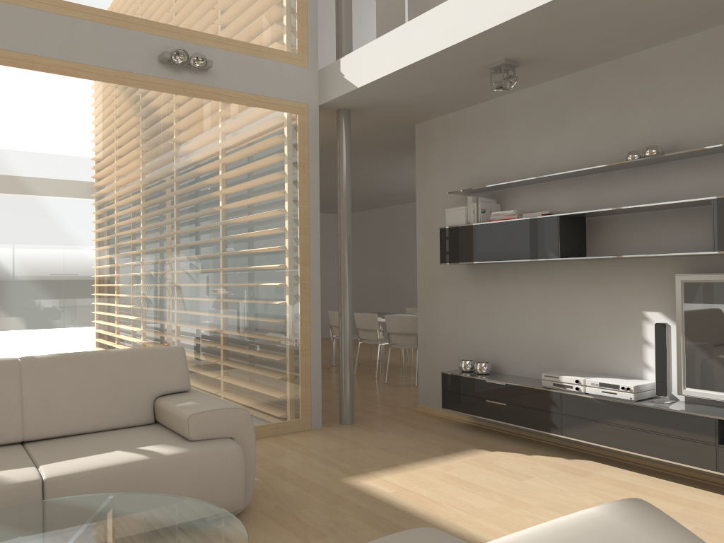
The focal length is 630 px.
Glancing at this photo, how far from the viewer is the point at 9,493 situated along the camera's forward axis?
2.55 m

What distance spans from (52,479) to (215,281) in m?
2.23

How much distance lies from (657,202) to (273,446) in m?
3.14

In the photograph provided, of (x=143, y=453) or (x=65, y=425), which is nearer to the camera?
(x=143, y=453)

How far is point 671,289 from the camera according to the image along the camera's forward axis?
12.9 ft

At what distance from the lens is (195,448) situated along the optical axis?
305 centimetres

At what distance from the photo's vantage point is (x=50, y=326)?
13.4 ft

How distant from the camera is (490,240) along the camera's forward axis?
15.6ft

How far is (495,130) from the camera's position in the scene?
16.8 ft

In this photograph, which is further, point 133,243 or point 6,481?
point 133,243

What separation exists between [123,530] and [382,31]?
17.9ft

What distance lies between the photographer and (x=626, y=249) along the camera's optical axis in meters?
4.18

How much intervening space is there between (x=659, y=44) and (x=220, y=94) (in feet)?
10.1

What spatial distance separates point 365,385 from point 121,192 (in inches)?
154

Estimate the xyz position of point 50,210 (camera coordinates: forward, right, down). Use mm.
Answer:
(4081, -2027, -398)

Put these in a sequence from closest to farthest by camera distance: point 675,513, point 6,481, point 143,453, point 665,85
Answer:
1. point 6,481
2. point 143,453
3. point 675,513
4. point 665,85

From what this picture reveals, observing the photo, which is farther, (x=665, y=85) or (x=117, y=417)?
(x=665, y=85)

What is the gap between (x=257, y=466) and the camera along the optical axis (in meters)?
4.14

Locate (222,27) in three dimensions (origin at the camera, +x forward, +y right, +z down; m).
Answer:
(4.80, -1.07, -1.86)

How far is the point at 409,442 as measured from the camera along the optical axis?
4.73 meters

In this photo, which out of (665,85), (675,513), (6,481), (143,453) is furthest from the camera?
(665,85)

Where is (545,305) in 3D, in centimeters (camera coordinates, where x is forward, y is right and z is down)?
(471, 138, 26)

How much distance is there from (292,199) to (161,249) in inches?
45.4
